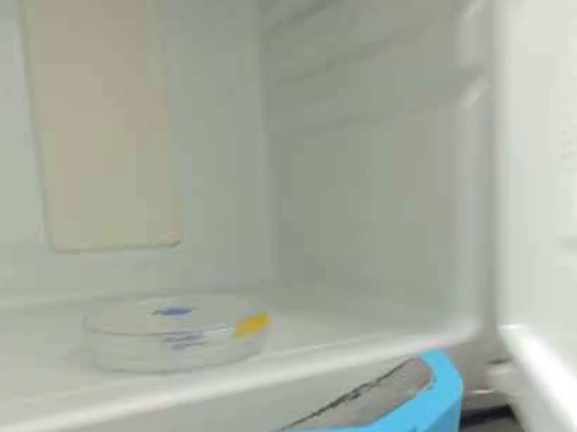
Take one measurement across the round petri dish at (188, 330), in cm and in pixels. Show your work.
Actual span ≈ 10.3 cm
Opposite edges: (86, 339), (268, 328)
Apparent span = √((268 − 86)² + (339 − 328)²) = 182 px
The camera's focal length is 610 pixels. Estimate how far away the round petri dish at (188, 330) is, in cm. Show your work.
Distance = focal length × actual span ÷ apparent span = 610 × 10.3 ÷ 182 = 34.5 cm
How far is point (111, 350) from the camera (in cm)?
32.8
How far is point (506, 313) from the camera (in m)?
0.321
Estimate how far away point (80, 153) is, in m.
0.480
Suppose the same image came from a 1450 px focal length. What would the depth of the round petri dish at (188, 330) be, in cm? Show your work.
Distance = focal length × actual span ÷ apparent span = 1450 × 10.3 ÷ 182 = 82.1 cm
